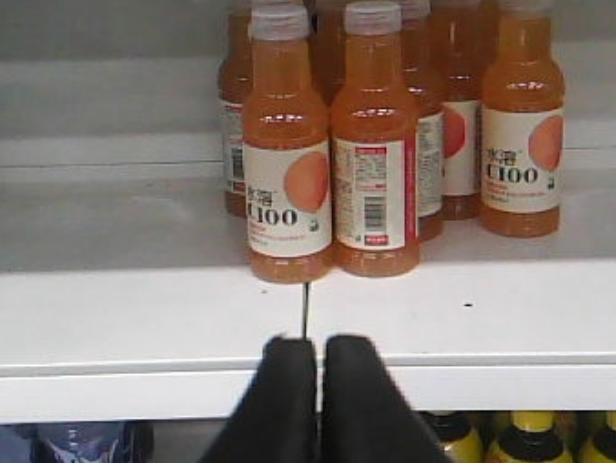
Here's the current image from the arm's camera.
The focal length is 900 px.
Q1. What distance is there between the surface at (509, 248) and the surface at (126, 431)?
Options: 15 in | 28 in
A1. 15 in

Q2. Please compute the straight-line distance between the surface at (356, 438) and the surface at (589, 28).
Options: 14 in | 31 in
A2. 31 in

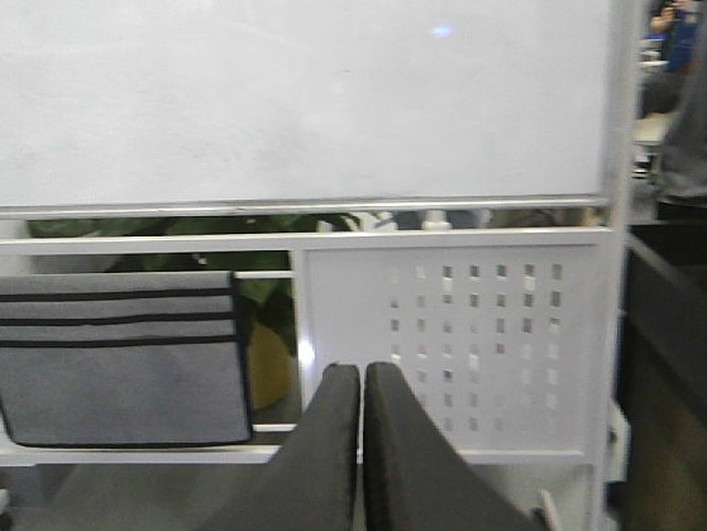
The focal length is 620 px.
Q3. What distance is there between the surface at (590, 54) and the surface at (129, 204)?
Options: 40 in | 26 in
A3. 26 in

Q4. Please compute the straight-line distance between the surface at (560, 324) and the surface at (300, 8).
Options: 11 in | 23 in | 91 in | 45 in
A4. 23 in

